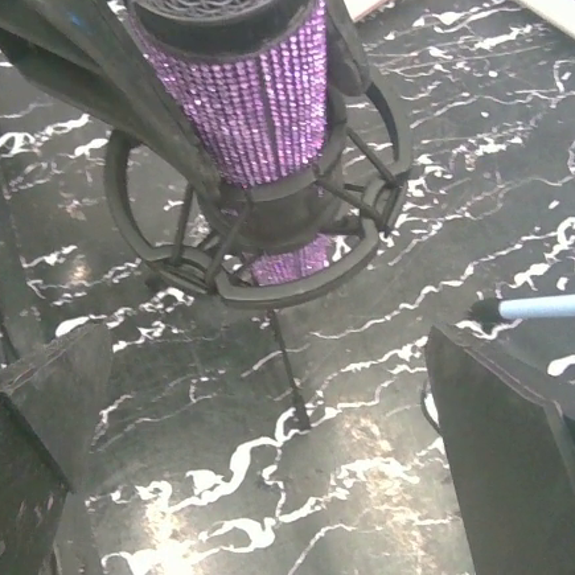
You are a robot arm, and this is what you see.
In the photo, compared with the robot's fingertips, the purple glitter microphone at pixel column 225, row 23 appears higher.
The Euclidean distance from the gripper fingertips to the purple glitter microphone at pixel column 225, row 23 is 7.8 cm.
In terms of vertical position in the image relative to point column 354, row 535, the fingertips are further up.
